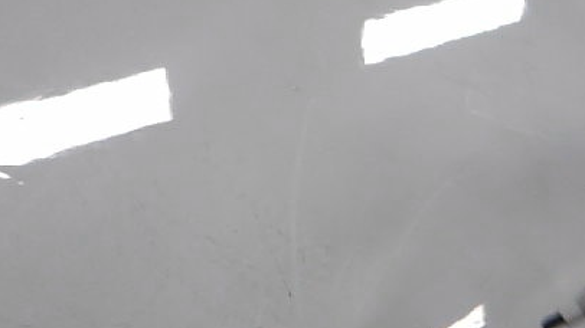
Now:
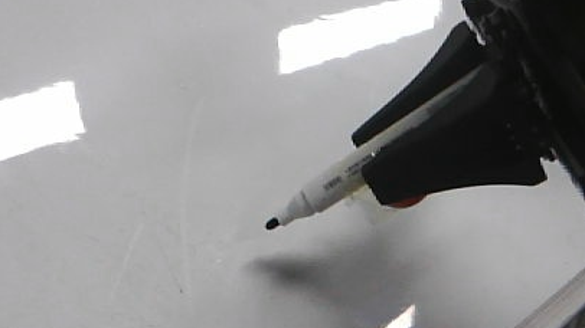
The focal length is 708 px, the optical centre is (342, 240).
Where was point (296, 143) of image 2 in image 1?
[403, 149]
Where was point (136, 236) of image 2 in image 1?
[249, 239]
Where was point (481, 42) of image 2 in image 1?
moved
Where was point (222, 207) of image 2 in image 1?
[331, 213]
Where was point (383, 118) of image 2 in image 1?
moved
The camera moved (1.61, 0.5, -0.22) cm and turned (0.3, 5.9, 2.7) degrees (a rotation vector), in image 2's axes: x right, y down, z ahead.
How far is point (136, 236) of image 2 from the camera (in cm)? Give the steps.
In image 1: (249, 239)
Lens distortion: small
With the camera's turn undone = (249, 239) rotated by (-0.3, -5.9, -2.7) degrees = (174, 249)
Parallax in x = 174 - 136 = 38 px
Pixels from centre = 174 - 342 = -168 px
Depth = (focal length × move right - pixels from centre × move ahead) / parallax = (708 × 1.61 - (-168) × (-0.22)) / 38 = (1139.88 - 36.96) / 38 = 1102.92 / 38 = 29.0 cm
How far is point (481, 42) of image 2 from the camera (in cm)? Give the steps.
In image 1: it moved, so can't triangulate
Depth ≈ 30.7 cm
